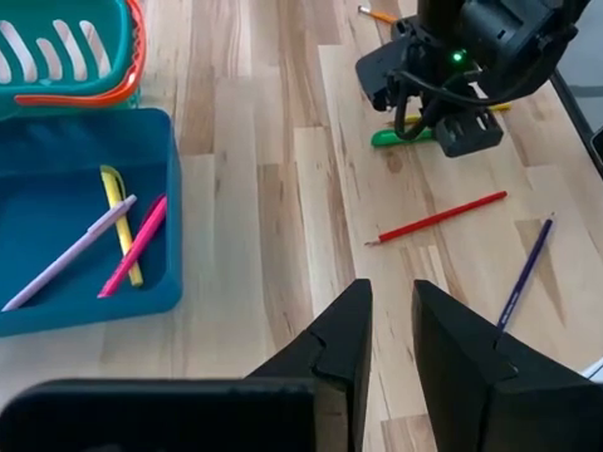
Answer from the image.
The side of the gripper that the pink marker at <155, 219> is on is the left.
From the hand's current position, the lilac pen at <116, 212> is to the left.
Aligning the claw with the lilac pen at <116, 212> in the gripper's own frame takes 9.4 inches left and 2.3 inches down.
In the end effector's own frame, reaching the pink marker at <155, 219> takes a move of 8.2 inches left, 2.7 inches down and 10.8 inches forward.
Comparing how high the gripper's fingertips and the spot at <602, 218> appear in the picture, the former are lower.
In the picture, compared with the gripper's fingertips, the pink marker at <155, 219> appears higher.
